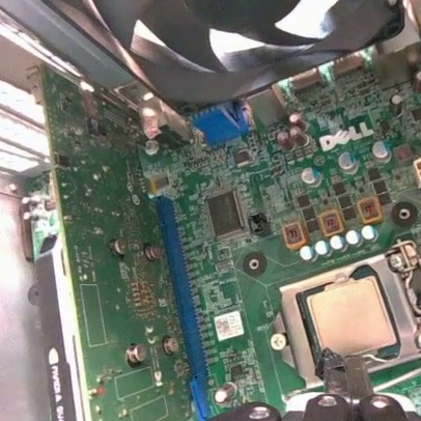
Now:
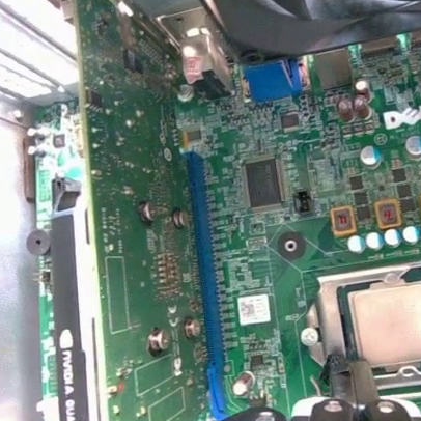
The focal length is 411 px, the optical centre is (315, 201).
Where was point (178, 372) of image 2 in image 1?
[159, 383]
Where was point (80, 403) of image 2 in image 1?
[68, 408]
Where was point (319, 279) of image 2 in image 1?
[281, 289]
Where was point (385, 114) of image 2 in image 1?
[320, 139]
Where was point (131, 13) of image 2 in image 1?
[92, 89]
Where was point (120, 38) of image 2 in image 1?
[84, 110]
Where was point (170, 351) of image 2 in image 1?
[149, 364]
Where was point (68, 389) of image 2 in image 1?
[58, 397]
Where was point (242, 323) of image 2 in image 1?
[219, 339]
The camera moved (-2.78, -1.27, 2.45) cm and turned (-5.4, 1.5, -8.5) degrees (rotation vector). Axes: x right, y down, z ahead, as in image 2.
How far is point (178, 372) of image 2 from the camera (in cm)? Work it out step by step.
Same point in image 1: (159, 383)
Lens distortion: small
Corrected for the turn = (159, 383) rotated by (5.4, -1.5, 8.5) degrees = (130, 315)
Disparity in y = 315 - 372 = -57 px
Pixels from centre = 315 - 201 = 114 px
Depth = (focal length * move down - pixels from centre * move ahead) / disparity = (411 * (-1.27) - 114 * 2.45) / (-57) = (-521.97 - 279.3) / (-57) = -801.27 / (-57) = 14.1 cm
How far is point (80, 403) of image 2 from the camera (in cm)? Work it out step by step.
Same point in image 1: (68, 408)
Lens distortion: small
Corrected for the turn = (68, 408) rotated by (5.4, -1.5, 8.5) degrees = (38, 327)
Disparity in y = 327 - 403 = -76 px
Pixels from centre = 327 - 201 = 126 px
Depth = (focal length * move down - pixels from centre * move ahead) / disparity = (411 * (-1.27) - 126 * 2.45) / (-76) = (-521.97 - 308.7) / (-76) = -830.67 / (-76) = 10.9 cm
